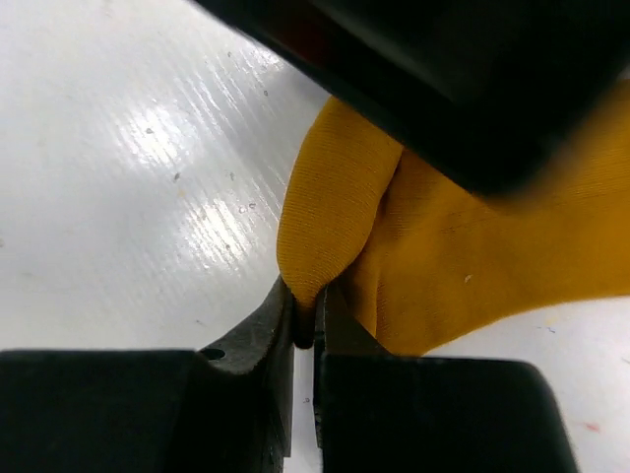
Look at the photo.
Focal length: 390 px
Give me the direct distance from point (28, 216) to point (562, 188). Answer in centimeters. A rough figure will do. ~22 cm
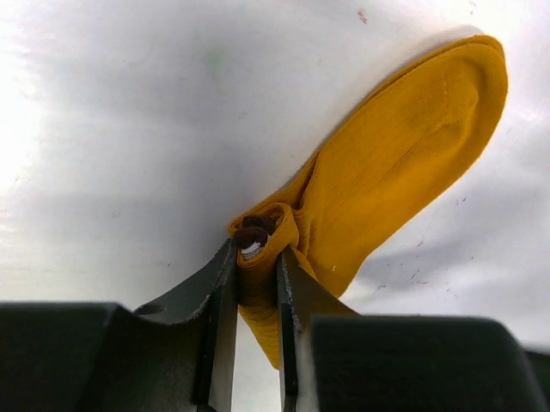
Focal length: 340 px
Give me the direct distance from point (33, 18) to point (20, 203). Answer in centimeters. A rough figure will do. ~6 cm
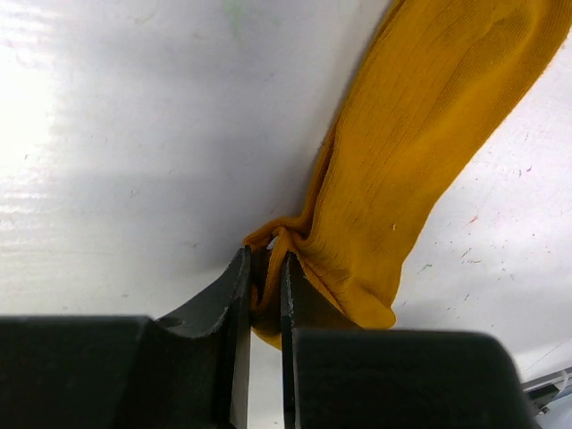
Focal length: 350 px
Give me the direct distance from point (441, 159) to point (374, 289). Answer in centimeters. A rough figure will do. ~8 cm
